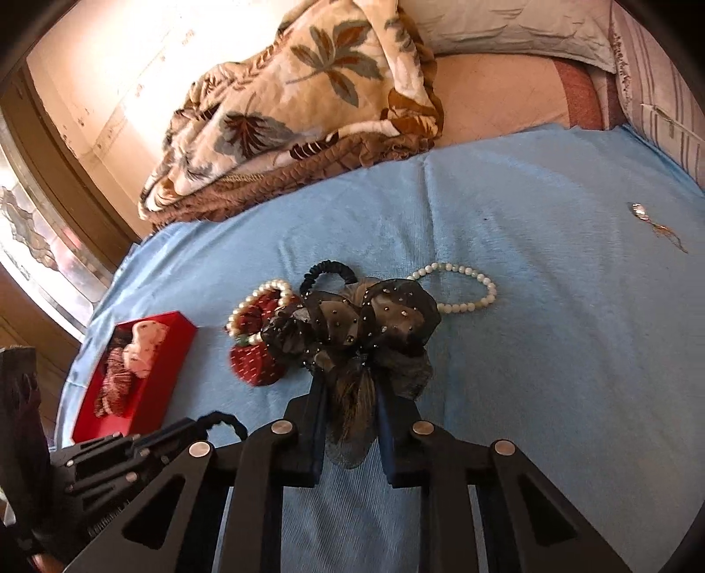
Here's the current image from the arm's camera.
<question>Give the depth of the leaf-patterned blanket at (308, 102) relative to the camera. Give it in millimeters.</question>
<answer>314 millimeters.</answer>
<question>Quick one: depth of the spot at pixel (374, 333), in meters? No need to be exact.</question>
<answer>0.13 meters.</answer>
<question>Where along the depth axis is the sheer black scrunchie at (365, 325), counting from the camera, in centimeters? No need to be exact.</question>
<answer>13 centimeters.</answer>
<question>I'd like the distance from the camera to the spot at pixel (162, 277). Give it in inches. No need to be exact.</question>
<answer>18 inches.</answer>
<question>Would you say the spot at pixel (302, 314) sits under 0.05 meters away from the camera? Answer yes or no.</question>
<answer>No.</answer>
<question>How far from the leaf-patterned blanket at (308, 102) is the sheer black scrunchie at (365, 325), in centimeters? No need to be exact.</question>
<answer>37 centimeters.</answer>
